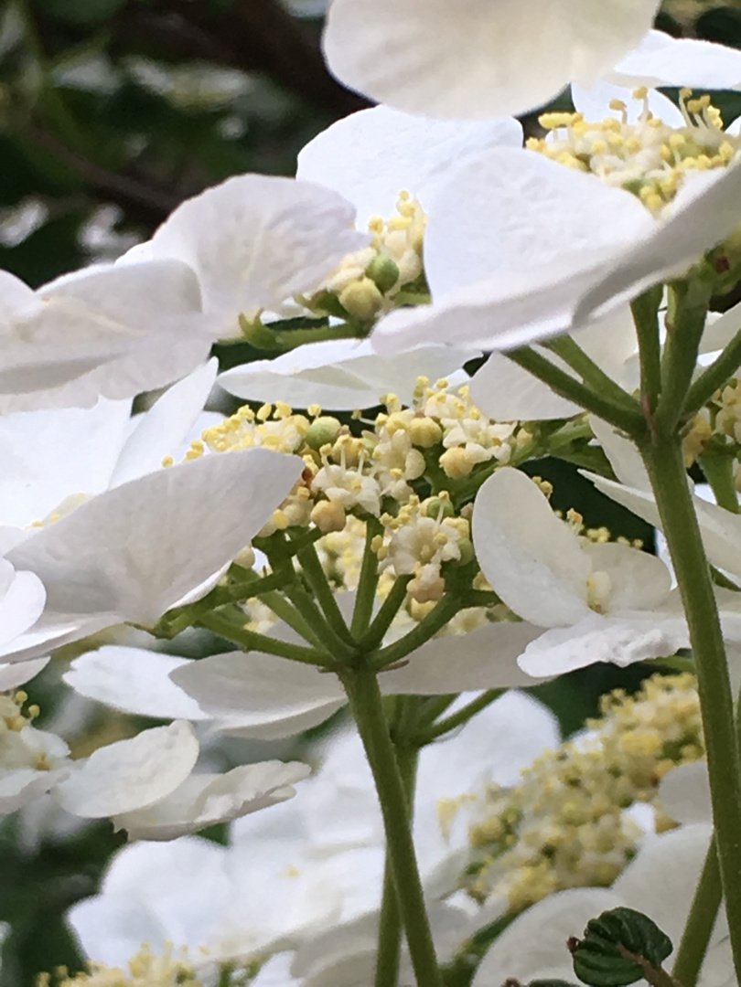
Of the cluster of yellow florets at (585, 797) and the white sterile floret at (572, 583), the camera is closer to the white sterile floret.
